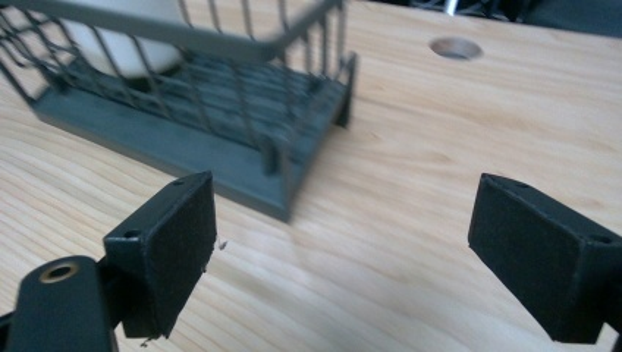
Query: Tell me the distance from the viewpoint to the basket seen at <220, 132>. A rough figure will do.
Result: 199mm.
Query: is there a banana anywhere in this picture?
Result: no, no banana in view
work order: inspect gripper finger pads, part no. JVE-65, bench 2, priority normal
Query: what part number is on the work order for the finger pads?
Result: JVE-65
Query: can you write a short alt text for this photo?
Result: an open robot gripper over a light wooden table with a dark slatted rack on it.
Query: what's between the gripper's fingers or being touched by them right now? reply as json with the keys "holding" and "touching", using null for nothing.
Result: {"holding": null, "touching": null}
